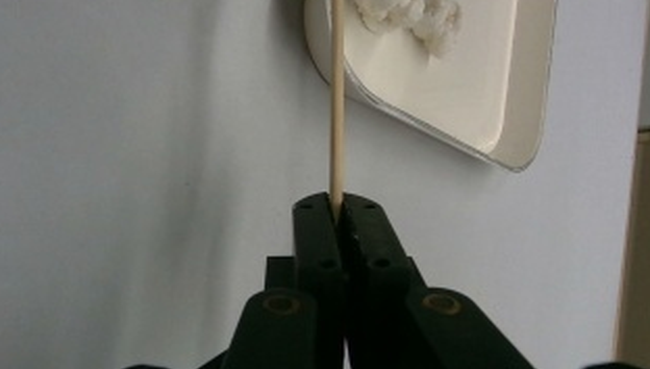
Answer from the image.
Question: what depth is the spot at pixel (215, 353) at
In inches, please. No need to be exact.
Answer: 5 inches.

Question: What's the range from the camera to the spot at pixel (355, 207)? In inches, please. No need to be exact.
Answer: 4 inches.

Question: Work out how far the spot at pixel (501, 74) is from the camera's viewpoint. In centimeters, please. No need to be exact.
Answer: 24 centimeters.

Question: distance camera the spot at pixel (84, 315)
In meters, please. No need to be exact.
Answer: 0.10 meters.

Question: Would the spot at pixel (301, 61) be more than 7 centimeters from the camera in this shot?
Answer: Yes.

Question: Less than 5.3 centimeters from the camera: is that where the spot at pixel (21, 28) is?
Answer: No.

